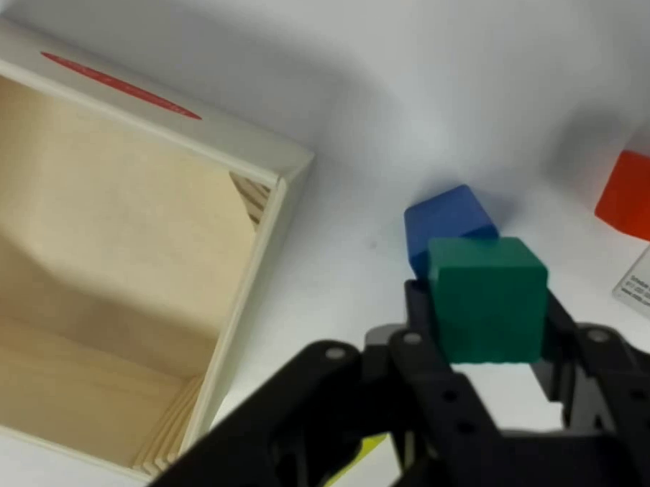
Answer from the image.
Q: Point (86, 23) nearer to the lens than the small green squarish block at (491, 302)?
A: no
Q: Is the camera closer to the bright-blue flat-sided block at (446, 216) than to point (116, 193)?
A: yes
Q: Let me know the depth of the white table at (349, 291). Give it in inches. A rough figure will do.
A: about 9 in
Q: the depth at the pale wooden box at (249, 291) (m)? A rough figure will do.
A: about 0.17 m
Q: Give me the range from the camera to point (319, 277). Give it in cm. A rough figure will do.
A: about 24 cm
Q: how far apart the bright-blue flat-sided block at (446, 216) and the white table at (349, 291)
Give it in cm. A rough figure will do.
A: about 7 cm
